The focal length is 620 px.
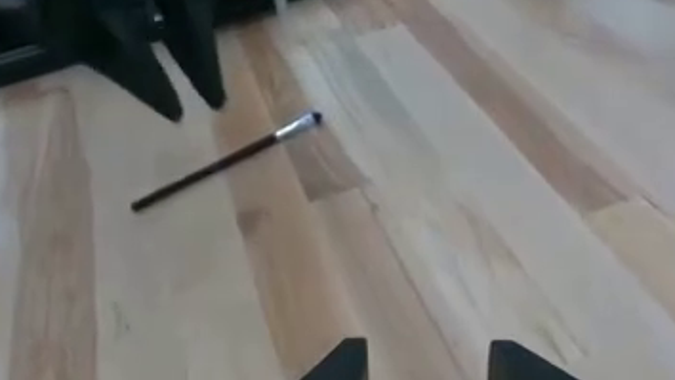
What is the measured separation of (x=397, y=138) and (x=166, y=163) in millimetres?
157

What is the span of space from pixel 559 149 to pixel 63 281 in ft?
0.979

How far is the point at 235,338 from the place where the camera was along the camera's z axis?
0.301 meters

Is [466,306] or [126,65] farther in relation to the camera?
[126,65]

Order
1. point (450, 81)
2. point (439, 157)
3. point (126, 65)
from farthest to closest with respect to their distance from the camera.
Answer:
point (450, 81) → point (439, 157) → point (126, 65)

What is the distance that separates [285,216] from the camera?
364 mm

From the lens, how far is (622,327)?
266 mm

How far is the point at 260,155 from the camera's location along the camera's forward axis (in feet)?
1.362

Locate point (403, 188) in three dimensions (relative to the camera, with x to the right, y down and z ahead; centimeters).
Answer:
(3.9, -0.1, 36.5)

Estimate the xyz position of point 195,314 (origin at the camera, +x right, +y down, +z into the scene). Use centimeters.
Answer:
(-7.3, 6.4, 31.8)

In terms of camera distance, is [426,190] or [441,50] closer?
[426,190]

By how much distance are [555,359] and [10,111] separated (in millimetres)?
466

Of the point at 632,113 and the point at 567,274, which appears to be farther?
the point at 632,113

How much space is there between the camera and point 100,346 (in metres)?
0.312

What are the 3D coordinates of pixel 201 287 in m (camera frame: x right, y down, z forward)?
(-0.073, 0.052, 0.332)

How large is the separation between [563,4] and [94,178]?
14.96 inches

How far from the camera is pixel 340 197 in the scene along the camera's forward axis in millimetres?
369

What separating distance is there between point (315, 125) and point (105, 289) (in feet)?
0.571

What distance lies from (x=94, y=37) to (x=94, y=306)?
0.138 m

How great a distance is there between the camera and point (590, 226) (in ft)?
1.036

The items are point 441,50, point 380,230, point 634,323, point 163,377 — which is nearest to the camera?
point 634,323

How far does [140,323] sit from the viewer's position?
1.050 ft

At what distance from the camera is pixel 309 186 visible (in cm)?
38.2
